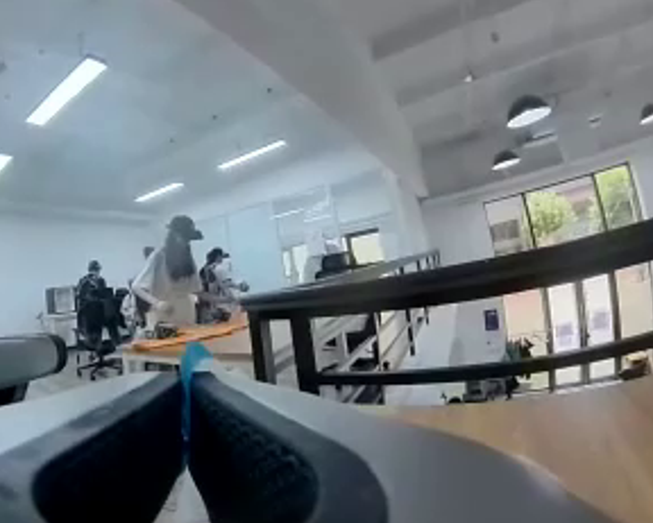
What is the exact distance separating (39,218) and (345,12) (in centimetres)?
639.2

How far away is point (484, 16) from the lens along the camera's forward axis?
395.2 centimetres

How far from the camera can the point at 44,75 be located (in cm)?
275.8

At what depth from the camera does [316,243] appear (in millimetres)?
6416

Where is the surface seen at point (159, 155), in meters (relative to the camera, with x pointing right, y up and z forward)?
(-3.256, 2.143, 6.122)

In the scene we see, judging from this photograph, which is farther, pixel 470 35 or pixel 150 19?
pixel 470 35

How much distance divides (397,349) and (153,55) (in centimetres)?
404.0

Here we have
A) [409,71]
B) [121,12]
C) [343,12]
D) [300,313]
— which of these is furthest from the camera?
[409,71]

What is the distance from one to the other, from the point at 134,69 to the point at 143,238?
4.687 metres

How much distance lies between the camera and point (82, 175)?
5.653 meters

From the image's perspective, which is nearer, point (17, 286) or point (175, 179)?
point (17, 286)

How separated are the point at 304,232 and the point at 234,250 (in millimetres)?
1386

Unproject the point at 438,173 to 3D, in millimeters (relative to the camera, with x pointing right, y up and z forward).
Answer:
(2483, 1825, 7683)

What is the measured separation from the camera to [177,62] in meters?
3.534

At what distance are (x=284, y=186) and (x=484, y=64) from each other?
3996 mm

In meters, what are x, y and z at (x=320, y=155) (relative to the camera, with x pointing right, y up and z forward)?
(-0.041, 1.969, 6.414)

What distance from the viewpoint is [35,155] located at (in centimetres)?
438.8

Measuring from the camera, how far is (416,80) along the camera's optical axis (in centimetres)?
540.8

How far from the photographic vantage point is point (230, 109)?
5127 mm

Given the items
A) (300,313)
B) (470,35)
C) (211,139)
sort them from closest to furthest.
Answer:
(300,313)
(470,35)
(211,139)

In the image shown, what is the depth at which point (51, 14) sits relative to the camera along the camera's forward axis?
6.607 feet

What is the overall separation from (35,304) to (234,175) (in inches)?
185.18

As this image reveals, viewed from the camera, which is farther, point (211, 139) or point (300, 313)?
point (211, 139)
